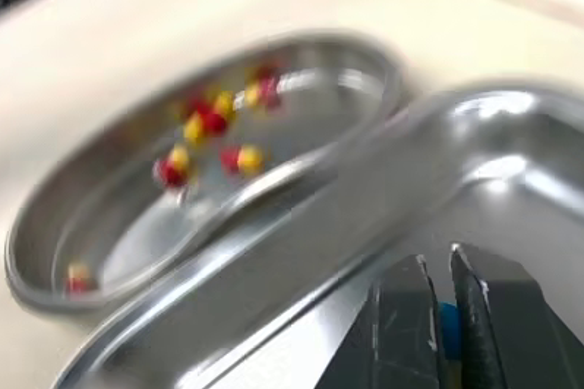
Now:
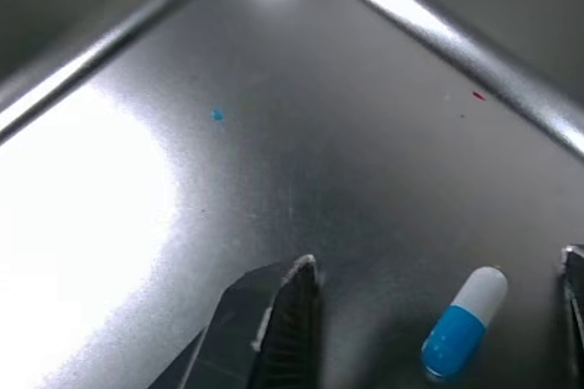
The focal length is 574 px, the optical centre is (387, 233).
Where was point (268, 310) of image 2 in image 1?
on the gripper
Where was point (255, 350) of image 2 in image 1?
on the gripper
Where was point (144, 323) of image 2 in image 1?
out of view
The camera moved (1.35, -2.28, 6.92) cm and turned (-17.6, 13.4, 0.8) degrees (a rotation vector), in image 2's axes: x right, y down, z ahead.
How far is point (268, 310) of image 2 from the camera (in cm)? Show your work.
Same point in image 1: it moves with the camera, so can't triangulate
Depth ≈ 7.7 cm
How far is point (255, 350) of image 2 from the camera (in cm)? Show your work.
Same point in image 1: it moves with the camera, so can't triangulate
Depth ≈ 6.8 cm
